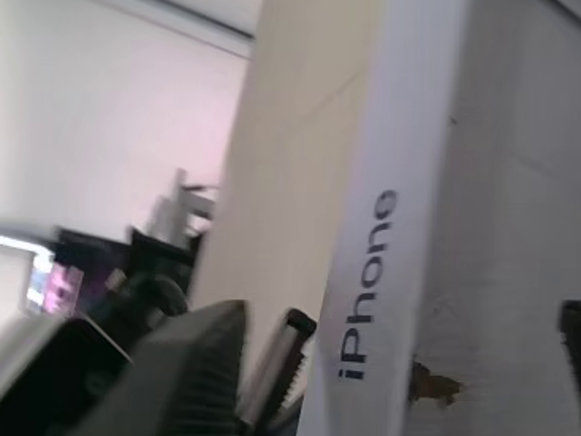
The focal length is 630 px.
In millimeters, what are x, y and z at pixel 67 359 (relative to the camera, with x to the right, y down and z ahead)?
(-63, 40, 181)

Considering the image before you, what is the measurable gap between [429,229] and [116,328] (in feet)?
0.446

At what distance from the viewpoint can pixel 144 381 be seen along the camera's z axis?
0.072 m

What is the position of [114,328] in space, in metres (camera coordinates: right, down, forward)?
(-0.054, 0.034, 0.198)

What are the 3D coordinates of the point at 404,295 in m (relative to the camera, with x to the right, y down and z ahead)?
(0.016, 0.011, 0.087)

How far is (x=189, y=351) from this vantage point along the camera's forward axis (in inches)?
3.01

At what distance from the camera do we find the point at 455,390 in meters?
0.109

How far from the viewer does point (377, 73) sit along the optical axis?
0.330 ft

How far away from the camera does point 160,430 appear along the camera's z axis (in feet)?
0.207

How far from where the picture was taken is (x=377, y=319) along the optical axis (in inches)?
3.55

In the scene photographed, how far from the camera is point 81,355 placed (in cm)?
18.4

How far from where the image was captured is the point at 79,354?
0.601 feet

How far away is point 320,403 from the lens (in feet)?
0.319
